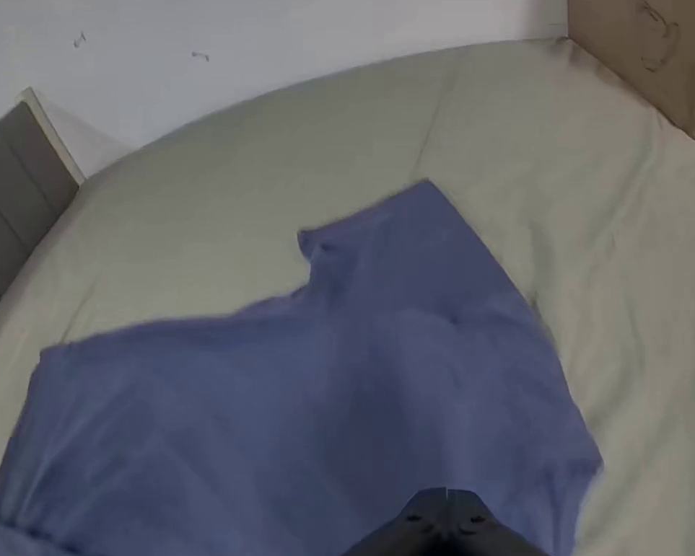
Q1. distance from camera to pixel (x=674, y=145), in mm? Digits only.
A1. 401

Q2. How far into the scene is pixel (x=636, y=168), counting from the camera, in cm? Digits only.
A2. 38.4

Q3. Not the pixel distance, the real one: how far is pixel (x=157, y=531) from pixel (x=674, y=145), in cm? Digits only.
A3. 69.9

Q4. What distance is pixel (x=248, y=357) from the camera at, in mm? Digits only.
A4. 353

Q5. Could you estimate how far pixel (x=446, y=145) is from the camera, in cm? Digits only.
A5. 52.4

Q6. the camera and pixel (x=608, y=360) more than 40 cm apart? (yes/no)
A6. No

